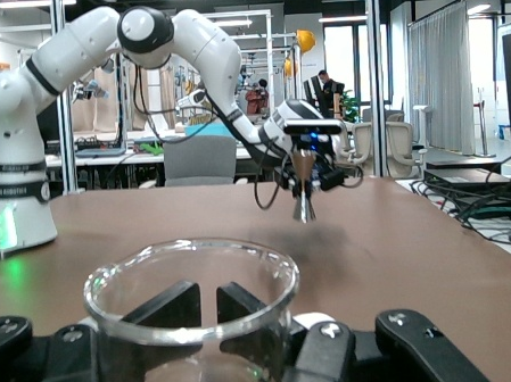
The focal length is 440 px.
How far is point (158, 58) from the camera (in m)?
0.994
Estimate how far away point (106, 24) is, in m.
1.017
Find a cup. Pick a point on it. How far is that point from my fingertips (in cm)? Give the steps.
Where the fingertips would meet: pixel (211, 289), depth ≈ 16.4 cm
Cup: pixel (190, 314), depth ≈ 13.4 cm
Forward = object depth − fingertip depth = 13.4 − 16.4 = -3.0 cm
Right of the fingertips ≈ -0.4 cm
Down from the fingertips ≈ -0.3 cm
Distance = √(forward² + right² + down²) = √((-3.0)² + (-0.4)² + (-0.3)²) = 3.0 cm
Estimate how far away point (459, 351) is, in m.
0.093
